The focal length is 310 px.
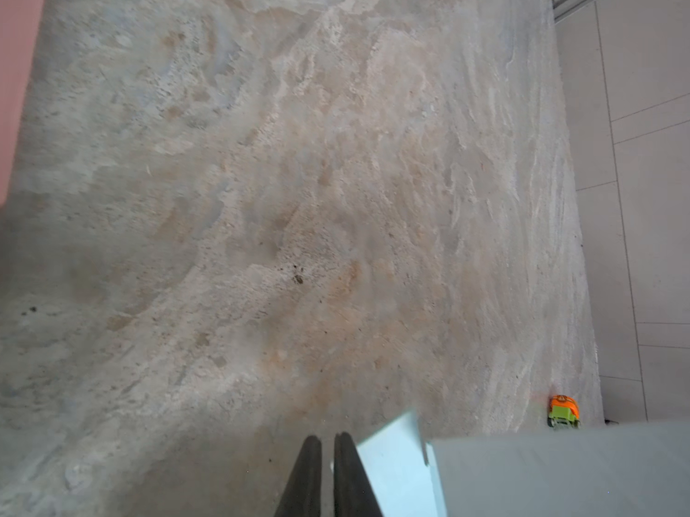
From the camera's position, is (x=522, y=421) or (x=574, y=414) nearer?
(x=522, y=421)

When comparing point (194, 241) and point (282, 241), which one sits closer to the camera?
point (194, 241)

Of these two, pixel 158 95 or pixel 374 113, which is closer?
pixel 158 95

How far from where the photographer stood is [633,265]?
57.6cm

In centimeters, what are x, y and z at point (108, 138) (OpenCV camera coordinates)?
(-9.9, -4.7, 12.6)

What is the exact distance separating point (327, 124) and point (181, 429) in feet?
0.595

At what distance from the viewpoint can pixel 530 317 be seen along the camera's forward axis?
39.1 centimetres

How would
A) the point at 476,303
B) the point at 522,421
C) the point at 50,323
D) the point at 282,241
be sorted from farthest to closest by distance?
the point at 522,421 > the point at 476,303 > the point at 282,241 > the point at 50,323

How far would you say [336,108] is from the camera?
21.5 cm

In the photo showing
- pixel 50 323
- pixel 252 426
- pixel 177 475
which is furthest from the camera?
pixel 252 426

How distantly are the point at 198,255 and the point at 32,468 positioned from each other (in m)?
0.092

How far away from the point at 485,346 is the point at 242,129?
11.23 inches

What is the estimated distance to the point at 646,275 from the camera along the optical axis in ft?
1.852

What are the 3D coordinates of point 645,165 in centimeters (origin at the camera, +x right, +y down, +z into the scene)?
(50.4, -14.5, 56.0)

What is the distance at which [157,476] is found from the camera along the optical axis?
0.123 meters

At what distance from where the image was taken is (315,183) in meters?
0.196

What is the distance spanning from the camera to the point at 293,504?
0.207 feet

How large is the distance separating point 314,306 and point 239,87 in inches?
4.77

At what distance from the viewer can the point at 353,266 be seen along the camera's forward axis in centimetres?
20.8

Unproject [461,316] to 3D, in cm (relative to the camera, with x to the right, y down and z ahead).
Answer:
(10.7, 5.1, 29.1)

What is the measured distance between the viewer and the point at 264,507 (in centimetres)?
15.1

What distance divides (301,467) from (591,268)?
71.8 cm

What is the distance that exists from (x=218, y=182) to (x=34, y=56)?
0.250ft
